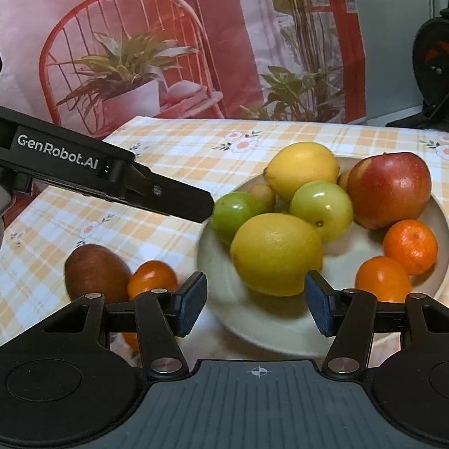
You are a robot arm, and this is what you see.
Q: To find the lemon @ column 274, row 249 in the image after spotting the large red-brown round fruit @ column 93, row 269, should I look right or left?
A: right
Q: Should a rope on the large red-brown round fruit @ column 93, row 269 be pulled leftwards to centre it in the frame?
A: no
